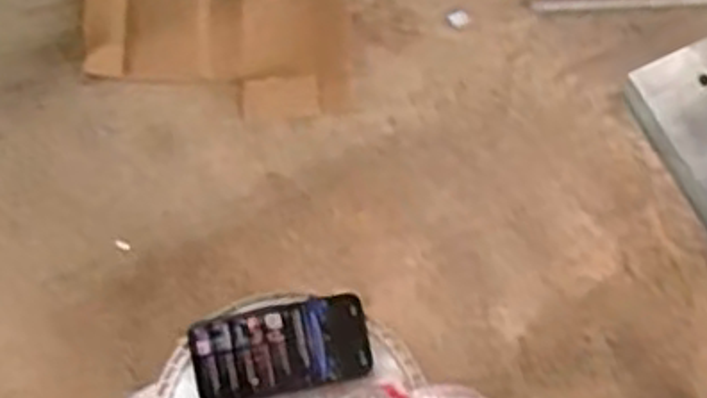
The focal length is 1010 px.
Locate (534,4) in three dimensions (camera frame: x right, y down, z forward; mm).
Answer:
(308, -330, 1778)

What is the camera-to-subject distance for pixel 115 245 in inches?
61.10

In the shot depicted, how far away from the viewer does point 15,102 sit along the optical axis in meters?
1.630

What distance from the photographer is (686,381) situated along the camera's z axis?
152.6 centimetres

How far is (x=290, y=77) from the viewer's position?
169.0cm

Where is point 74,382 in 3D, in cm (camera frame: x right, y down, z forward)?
(-40.8, 26.8, 145.1)

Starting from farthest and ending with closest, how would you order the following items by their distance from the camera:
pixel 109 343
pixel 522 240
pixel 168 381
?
pixel 522 240, pixel 109 343, pixel 168 381

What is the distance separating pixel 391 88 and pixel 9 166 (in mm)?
628

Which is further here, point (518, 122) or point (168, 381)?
point (518, 122)

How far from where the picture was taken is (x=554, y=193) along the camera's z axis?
1668mm

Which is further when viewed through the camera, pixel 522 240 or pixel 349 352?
pixel 522 240

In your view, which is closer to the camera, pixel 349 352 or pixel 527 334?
pixel 349 352

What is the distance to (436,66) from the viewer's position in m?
1.724

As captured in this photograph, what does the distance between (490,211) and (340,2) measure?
44.0cm

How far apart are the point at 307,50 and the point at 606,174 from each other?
20.99 inches

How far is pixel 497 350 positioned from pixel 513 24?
0.569m

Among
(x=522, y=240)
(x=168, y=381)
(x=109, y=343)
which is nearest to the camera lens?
(x=168, y=381)

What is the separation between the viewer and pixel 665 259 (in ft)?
5.337

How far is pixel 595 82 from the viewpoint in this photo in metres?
1.742

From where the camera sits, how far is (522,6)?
1778 mm

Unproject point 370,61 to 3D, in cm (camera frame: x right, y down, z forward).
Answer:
(2.7, -22.6, 170.8)

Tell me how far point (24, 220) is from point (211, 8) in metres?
0.476

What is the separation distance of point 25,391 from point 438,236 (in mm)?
673
